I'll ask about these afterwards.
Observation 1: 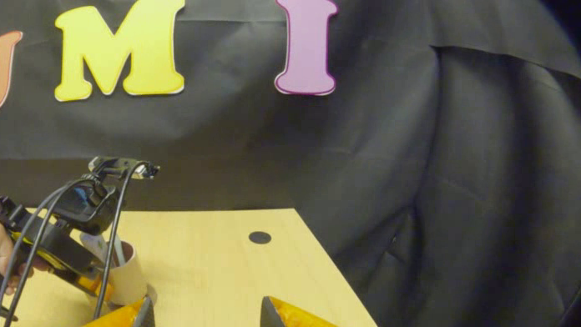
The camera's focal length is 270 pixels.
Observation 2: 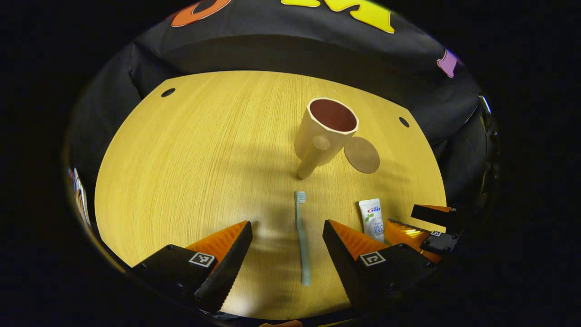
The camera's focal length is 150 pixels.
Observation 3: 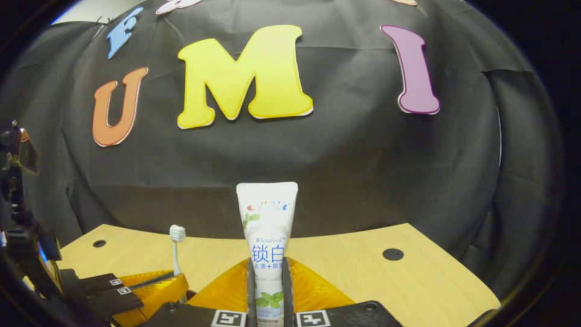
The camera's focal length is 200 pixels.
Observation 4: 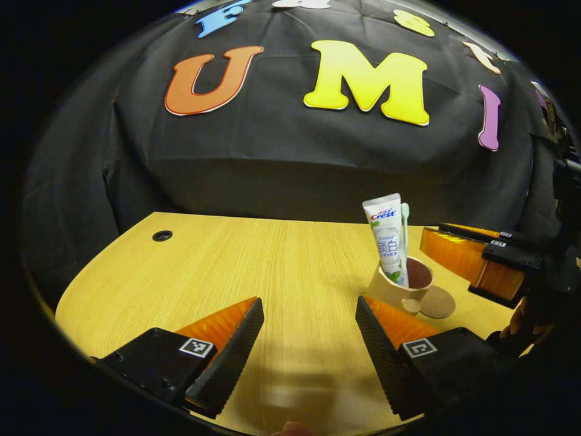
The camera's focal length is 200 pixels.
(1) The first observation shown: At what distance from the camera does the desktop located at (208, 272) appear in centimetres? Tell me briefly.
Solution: 44.9 centimeters.
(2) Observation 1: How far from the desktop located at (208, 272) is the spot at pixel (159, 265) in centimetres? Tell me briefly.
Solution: Around 10.0 centimeters.
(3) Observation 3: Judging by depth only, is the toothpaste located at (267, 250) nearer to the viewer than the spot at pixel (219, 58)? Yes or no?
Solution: yes
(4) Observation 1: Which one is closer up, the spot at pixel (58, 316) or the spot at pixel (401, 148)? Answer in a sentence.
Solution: The nearer one is the spot at pixel (58, 316).
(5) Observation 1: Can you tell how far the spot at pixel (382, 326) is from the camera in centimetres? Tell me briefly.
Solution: 80.6 centimeters from the camera.
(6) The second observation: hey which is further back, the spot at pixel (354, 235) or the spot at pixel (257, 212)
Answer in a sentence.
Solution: The spot at pixel (257, 212), it's more distant.
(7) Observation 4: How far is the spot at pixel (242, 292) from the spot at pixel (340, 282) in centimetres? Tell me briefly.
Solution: About 17.5 centimeters, straight-line.
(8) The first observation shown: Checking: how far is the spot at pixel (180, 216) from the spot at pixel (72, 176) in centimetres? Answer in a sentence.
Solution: My estimate is 33.6 centimeters.
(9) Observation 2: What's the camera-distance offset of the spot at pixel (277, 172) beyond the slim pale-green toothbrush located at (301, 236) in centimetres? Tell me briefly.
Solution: 4.7 centimeters, approximately.
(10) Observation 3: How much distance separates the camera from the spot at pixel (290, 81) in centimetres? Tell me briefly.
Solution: Maybe 43.0 centimeters.
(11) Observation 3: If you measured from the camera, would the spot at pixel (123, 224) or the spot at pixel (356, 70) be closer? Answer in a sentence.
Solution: That's the spot at pixel (356, 70).
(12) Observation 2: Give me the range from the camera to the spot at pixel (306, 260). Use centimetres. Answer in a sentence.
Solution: That's 16.2 centimeters.
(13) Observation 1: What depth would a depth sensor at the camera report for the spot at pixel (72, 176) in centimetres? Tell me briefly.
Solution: 54.4 centimeters from the camera.
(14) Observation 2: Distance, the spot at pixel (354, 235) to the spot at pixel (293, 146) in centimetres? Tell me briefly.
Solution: roughly 19.4 centimeters
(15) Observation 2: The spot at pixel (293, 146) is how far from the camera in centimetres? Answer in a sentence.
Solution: I'd estimate 25.7 centimeters.
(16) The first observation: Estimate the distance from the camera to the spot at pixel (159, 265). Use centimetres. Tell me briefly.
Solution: 43.4 centimeters or so.
